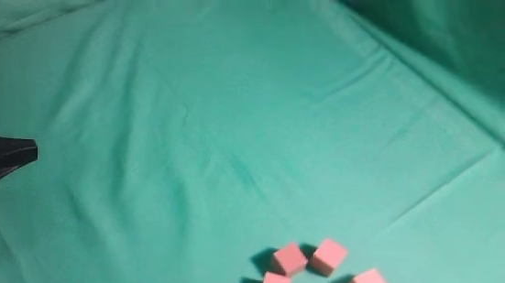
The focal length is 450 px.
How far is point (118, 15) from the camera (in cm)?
83.4
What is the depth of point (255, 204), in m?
0.610
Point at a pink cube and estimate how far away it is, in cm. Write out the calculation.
Position in the image: (331, 254)
Endpoints: (318, 270), (338, 244)
Apparent size = √((338 - 318)² + (270 - 244)²) = 33 px
True size ≈ 4.0 cm
Depth = focal length · true size / apparent size = 450 · 4.0 / 33 = 54.5 cm
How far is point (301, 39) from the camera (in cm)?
79.2
